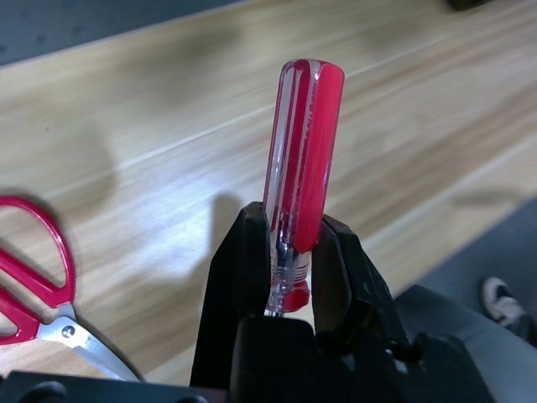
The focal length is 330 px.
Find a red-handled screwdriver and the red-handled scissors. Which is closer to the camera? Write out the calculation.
Red-handled screwdriver: pixel (301, 159), depth ≈ 10.3 cm
Red-handled scissors: pixel (34, 290), depth ≈ 21.5 cm
Compare the depths: 10.3 < 21.5
Closer to the camera: red-handled screwdriver
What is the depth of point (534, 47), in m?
0.35
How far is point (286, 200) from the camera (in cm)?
10.7
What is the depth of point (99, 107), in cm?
25.7
